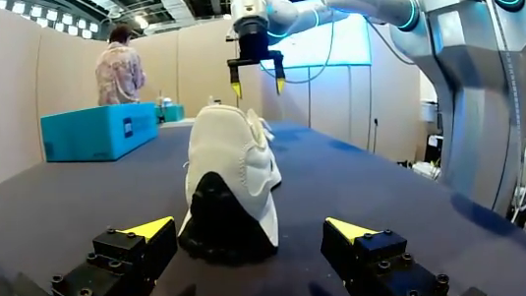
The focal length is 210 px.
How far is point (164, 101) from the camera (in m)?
1.910
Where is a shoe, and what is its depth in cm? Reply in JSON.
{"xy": [229, 226], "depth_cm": 14.9}
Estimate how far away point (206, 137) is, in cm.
14.7
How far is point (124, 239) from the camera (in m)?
0.064
